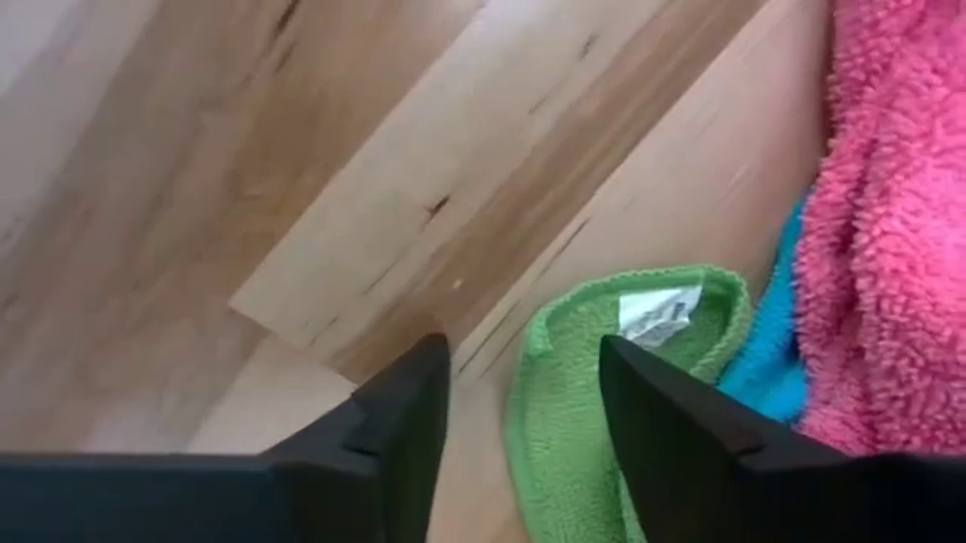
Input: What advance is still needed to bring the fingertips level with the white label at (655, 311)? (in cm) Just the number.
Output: 1.4
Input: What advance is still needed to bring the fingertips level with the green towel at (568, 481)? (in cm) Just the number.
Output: 1.0
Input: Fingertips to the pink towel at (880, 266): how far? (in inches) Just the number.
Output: 3.0
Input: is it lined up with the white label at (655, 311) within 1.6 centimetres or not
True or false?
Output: False
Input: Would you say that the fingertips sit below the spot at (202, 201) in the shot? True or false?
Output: True
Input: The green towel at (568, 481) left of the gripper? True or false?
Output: False
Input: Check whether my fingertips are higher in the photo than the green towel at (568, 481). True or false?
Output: True
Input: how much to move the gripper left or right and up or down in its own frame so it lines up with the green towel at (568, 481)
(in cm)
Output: 1.2 right, then 4.4 down
